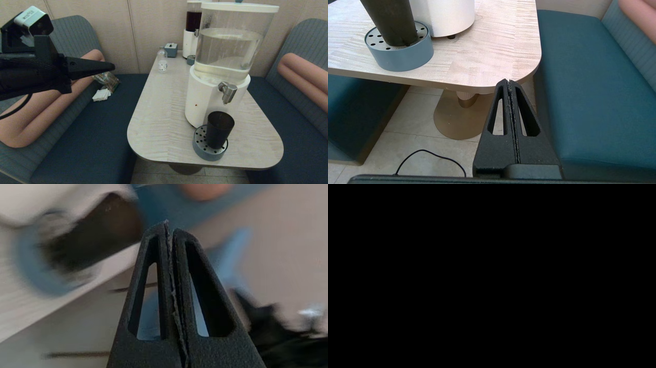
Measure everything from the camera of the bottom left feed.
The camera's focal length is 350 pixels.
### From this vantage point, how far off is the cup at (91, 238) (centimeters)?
45.7 cm

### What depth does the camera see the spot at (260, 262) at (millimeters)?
1451 mm

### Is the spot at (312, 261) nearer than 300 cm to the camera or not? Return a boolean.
true

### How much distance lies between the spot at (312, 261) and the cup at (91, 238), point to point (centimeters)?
111.6 cm

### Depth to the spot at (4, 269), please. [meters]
0.479 m

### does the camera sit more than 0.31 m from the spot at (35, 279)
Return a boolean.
true

